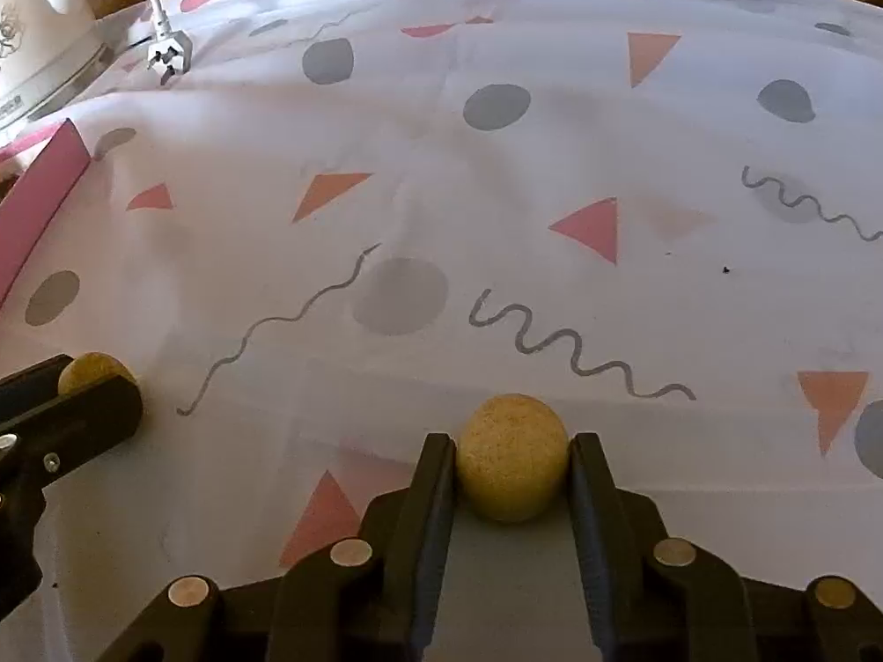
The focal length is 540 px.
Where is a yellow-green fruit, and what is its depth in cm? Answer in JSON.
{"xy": [510, 462], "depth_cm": 10.9}
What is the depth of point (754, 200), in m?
0.186
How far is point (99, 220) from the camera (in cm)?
19.6
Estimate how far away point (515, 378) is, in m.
0.143
